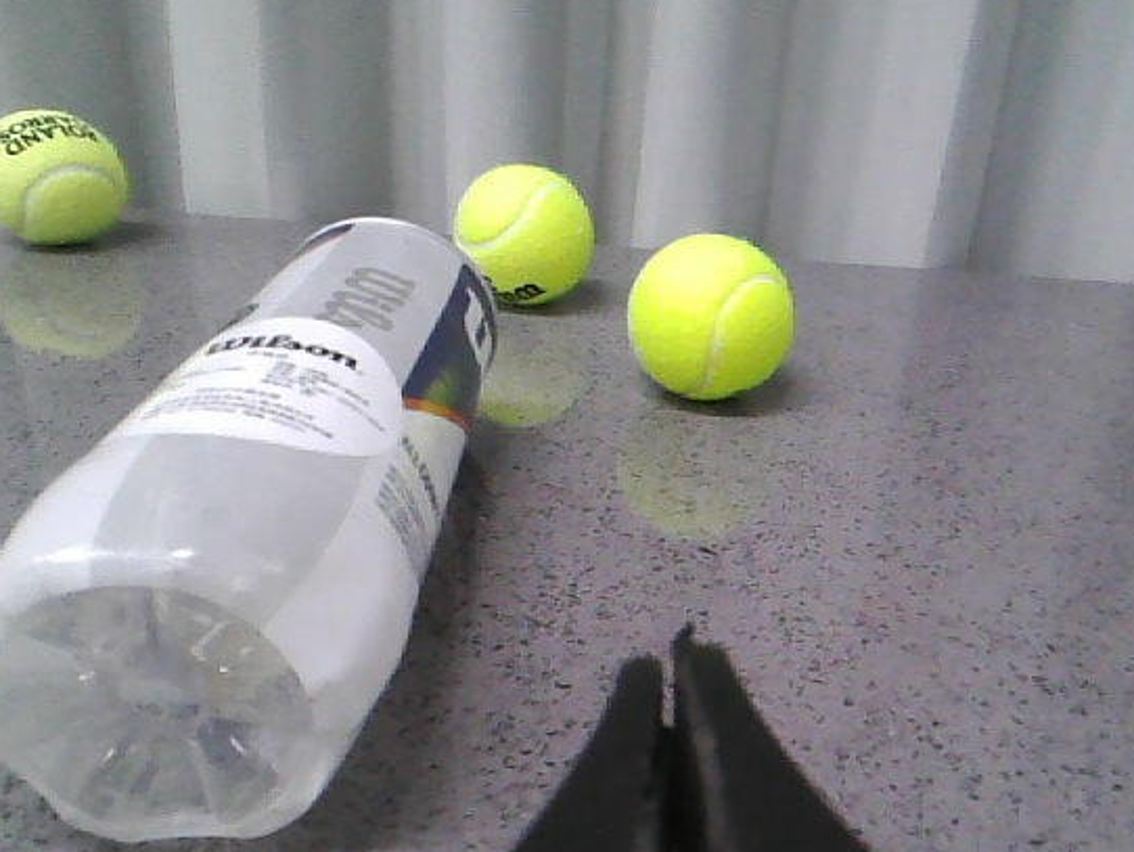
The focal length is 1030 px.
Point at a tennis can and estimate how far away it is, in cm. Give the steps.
Pixel: (268, 513)
Endpoints: (100, 440), (411, 620)
Size in the image = √((411 − 100)² + (620 − 440)²) = 359 px
Real size ≈ 7.0 cm
Distance = focal length × real size ÷ size in the image = 1030 × 7.0 ÷ 359 = 20.1 cm
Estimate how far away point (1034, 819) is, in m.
0.23
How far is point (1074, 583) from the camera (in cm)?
31.7
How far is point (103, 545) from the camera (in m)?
0.17
